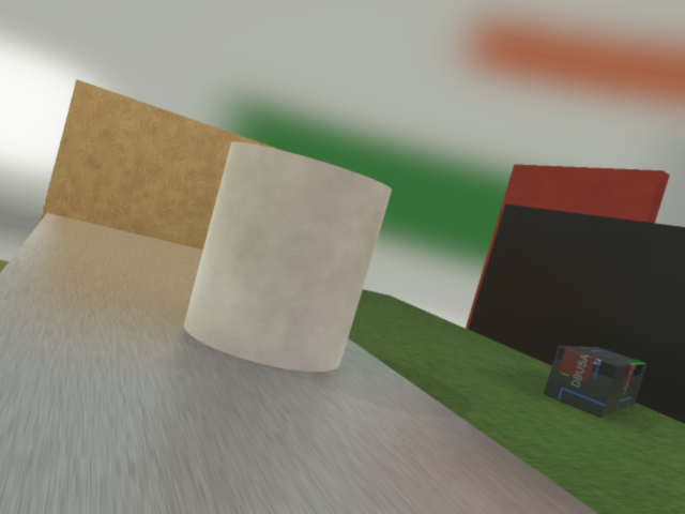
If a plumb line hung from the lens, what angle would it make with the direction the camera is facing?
Around 87 degrees.
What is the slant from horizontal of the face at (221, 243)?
Around 90 degrees.
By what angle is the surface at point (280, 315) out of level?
Around 89 degrees.
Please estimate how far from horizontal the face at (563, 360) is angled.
Around 90 degrees.
